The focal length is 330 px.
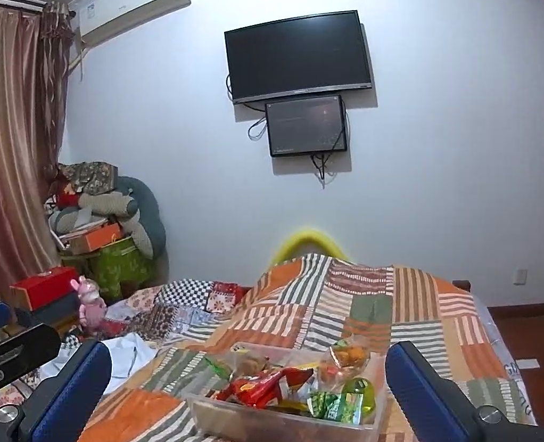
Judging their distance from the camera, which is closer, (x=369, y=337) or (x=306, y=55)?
(x=369, y=337)

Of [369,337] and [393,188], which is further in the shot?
[393,188]

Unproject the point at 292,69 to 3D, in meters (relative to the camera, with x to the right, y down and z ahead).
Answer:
(0.114, -0.776, 1.562)

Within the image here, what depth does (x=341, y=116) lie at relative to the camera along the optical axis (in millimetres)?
1541

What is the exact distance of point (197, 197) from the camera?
1910 mm

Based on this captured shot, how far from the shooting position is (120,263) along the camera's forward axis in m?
1.680

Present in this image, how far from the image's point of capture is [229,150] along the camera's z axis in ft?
5.926

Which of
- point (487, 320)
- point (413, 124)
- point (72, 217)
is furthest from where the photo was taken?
point (72, 217)

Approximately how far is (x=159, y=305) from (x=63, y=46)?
206.8 centimetres

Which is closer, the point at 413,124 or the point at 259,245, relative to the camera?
the point at 413,124

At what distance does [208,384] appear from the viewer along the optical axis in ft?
1.368

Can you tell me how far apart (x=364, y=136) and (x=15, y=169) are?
6.555 ft

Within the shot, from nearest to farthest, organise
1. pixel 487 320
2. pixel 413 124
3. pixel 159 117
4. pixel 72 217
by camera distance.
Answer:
pixel 487 320, pixel 413 124, pixel 72 217, pixel 159 117

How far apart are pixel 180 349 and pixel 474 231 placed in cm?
159.5

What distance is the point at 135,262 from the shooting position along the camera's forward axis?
71.30 inches

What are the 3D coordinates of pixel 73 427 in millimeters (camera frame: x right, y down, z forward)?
(-57, 59, 68)

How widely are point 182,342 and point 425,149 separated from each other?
4.804ft

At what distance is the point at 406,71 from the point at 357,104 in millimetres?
330

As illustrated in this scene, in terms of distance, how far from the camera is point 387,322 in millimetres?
736

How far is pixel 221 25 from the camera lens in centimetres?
166.5

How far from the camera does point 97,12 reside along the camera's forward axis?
1.694 metres

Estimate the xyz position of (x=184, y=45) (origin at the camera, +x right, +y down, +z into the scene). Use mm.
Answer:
(-499, -1074, 1745)

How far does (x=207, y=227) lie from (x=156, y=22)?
1388mm
